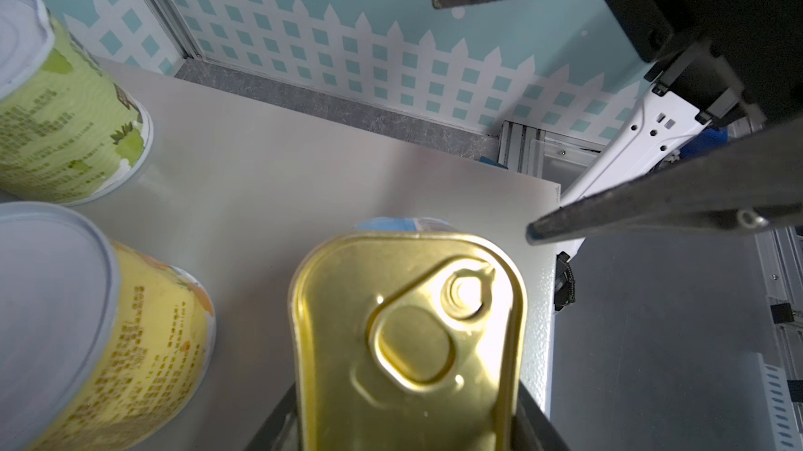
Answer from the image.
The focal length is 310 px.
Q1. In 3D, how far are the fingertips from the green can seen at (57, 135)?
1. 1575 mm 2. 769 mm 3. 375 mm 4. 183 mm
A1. 4

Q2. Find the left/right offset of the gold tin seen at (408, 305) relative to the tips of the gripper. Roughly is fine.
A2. Right: 1 mm.

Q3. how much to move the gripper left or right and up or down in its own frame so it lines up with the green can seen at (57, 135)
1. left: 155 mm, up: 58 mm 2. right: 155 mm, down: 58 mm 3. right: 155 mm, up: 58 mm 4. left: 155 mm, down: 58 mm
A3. 1

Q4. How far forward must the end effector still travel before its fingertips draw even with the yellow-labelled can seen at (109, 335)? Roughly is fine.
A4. 6 mm.

